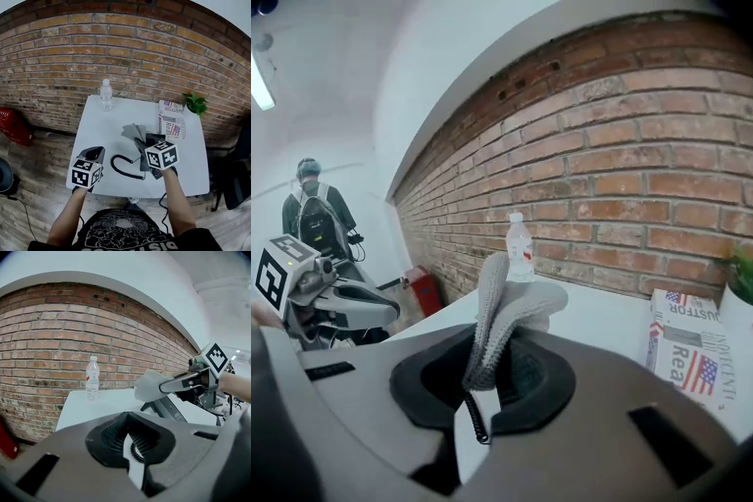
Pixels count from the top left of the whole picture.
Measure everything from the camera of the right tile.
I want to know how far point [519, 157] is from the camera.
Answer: 420 mm
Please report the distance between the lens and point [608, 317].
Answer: 288 mm
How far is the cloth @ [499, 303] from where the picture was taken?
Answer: 105 mm
